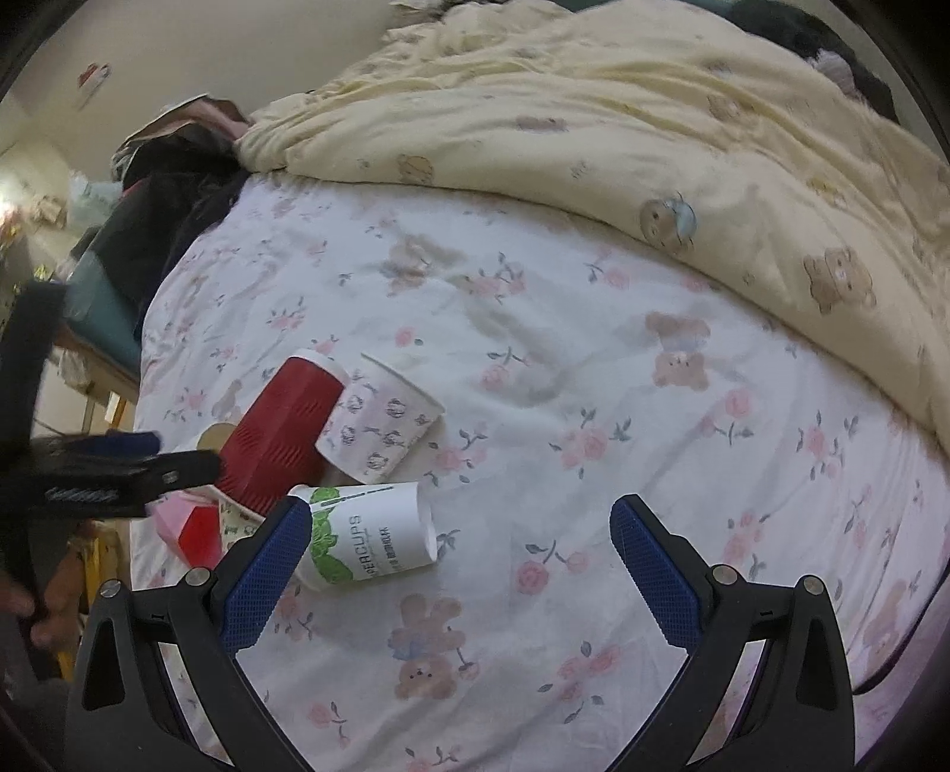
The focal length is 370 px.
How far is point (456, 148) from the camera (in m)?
0.321
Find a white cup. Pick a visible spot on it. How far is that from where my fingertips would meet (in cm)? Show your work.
Where the fingertips would meet: pixel (463, 496), depth ≈ 12.9 cm
White cup: pixel (380, 416), depth ≈ 22.0 cm
Ahead = object depth − fingertip depth = 22.0 − 12.9 = 9.1 cm
Right of the fingertips ≈ -5.0 cm
Down from the fingertips ≈ -2.4 cm
Total distance = √(ahead² + right² + down²) = √(9.1² + (-5.0)² + (-2.4)²) = 10.7 cm
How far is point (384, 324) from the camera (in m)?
0.329
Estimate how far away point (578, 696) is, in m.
0.150
